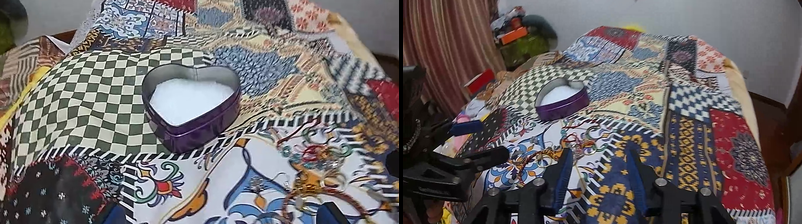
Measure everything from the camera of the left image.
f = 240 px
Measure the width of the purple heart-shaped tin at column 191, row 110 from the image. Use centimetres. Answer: 8.9 centimetres.
